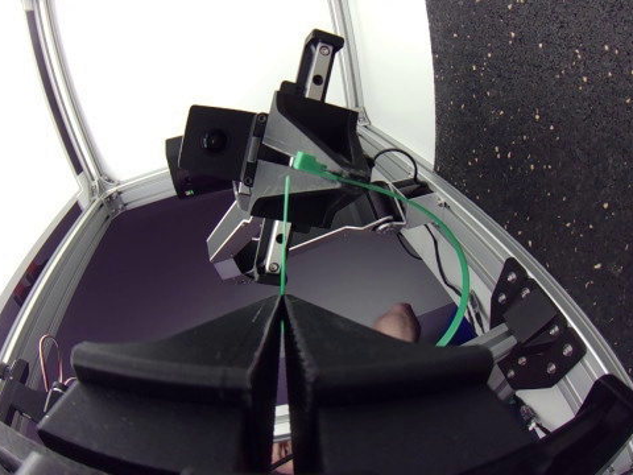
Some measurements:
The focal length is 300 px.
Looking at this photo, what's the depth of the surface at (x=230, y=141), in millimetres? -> 178 mm
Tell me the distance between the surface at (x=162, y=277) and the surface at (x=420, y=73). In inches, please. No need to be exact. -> 65 in
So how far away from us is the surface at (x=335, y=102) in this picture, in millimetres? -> 756 mm
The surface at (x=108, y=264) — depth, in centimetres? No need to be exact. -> 164 cm
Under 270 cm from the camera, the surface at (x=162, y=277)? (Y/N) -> Y
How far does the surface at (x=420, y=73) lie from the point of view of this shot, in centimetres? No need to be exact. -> 44 cm
